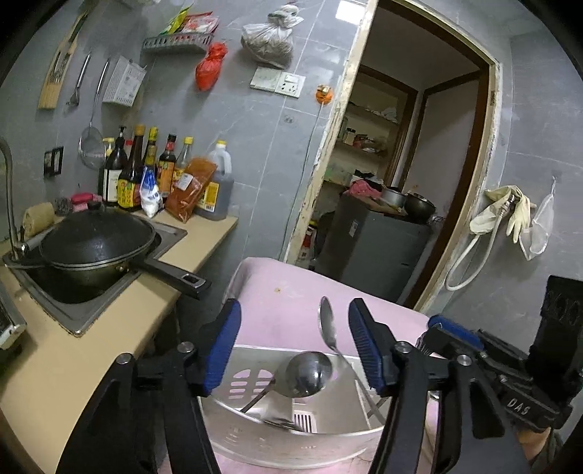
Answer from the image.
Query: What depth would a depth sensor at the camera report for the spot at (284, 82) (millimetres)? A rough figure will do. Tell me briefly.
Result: Close to 601 mm.
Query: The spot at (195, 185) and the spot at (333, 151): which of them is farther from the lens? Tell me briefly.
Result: Looks like the spot at (333, 151).
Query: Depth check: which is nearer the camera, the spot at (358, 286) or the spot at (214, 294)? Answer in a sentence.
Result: Pretty sure it's the spot at (214, 294).
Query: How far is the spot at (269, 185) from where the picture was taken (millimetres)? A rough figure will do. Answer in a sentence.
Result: The depth is 748 mm.
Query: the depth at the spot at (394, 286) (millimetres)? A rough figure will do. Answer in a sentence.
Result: The depth is 1341 mm.
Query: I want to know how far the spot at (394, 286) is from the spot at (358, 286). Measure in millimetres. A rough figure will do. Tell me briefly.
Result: approx 258 mm
